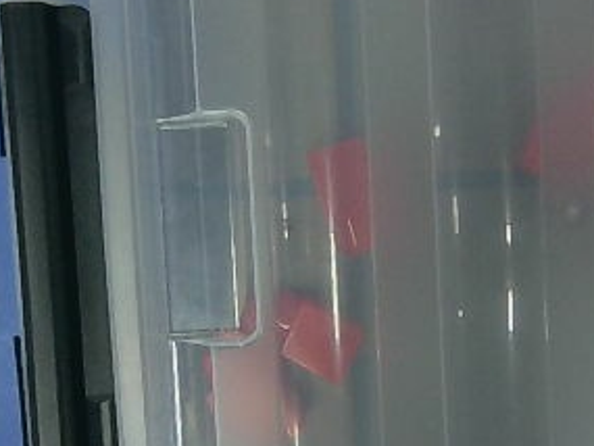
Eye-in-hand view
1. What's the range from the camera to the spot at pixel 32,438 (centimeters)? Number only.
34.0
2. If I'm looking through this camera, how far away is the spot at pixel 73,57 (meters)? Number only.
0.341
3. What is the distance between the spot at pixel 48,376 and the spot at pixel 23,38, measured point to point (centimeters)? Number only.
11.8
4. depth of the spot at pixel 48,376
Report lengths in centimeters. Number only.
33.9
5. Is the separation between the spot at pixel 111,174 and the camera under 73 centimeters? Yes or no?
Yes.
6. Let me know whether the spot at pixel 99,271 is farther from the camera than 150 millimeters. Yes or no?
Yes.
